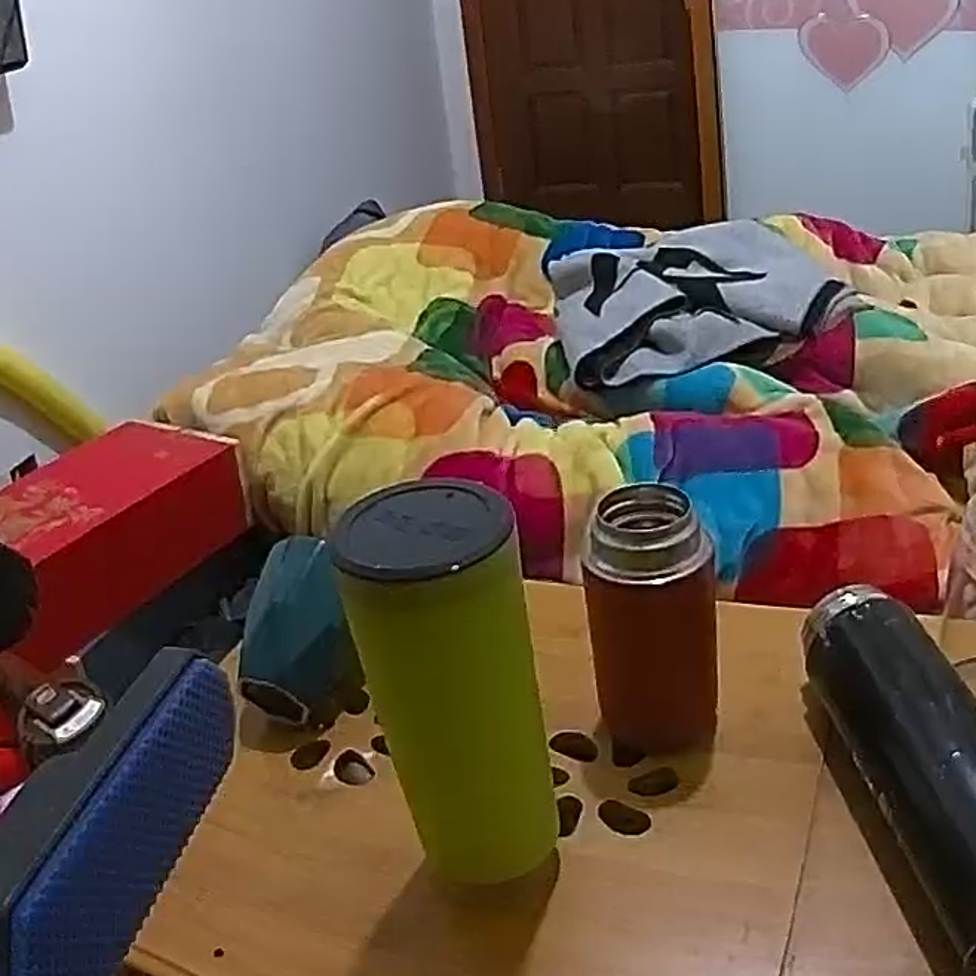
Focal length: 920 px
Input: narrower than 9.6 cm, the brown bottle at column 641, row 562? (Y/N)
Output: Y
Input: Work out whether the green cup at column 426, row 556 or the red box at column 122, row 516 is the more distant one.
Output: the red box
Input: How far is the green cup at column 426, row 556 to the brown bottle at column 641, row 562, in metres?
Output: about 0.127 m
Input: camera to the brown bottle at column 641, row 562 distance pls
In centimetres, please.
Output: about 38.8 cm
